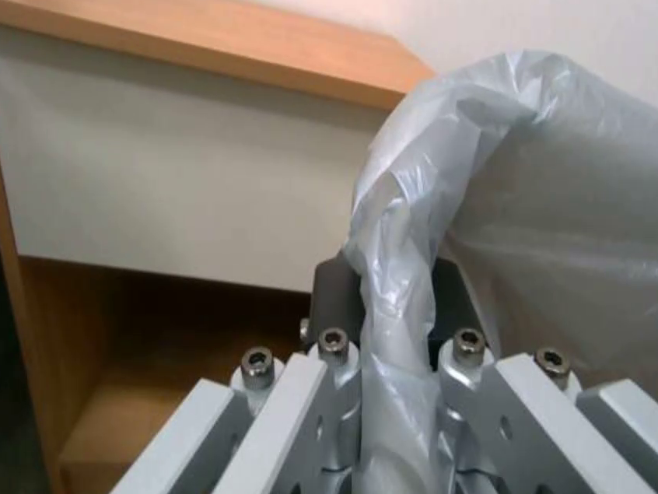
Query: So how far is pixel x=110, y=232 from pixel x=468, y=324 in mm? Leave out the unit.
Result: 317
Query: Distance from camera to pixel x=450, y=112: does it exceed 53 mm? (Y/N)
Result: Y
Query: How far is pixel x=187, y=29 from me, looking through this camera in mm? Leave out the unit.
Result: 297
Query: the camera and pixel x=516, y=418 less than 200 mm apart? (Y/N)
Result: Y
